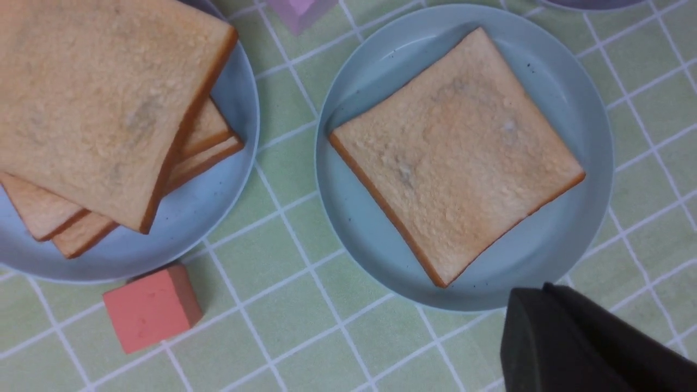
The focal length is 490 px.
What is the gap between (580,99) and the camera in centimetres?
31.5

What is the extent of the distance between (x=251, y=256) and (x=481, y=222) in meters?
0.141

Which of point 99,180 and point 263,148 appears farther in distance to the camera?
point 263,148

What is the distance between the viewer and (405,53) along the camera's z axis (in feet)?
1.030

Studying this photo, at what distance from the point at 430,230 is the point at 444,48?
0.389 ft

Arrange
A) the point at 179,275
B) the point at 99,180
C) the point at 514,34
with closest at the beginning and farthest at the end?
1. the point at 99,180
2. the point at 179,275
3. the point at 514,34

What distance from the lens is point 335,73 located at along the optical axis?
1.021 ft

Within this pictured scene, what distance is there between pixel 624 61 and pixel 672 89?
39mm

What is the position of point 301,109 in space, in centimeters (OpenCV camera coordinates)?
(-3.1, -5.8, 30.7)

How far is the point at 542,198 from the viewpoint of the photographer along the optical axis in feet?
0.995

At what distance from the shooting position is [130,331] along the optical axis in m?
0.257

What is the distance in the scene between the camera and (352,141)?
291mm

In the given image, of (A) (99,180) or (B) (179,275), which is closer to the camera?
(A) (99,180)

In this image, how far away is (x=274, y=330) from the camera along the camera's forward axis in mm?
299

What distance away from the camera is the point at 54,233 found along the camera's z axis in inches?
10.23

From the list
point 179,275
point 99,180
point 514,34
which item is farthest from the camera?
point 514,34

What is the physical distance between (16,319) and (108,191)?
112mm

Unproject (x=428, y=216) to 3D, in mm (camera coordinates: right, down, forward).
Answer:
(46, 9, 294)

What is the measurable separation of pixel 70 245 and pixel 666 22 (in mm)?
405

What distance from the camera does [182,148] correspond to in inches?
10.23

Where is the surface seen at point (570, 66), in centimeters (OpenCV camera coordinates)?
(13.8, -8.5, 31.1)

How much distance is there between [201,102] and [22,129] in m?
0.085
